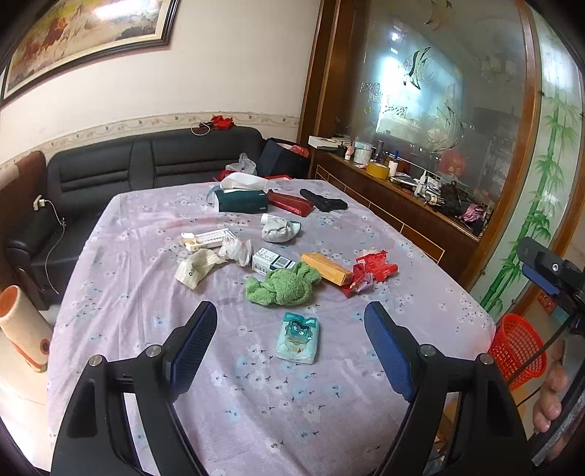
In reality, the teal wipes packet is 6 cm wide.
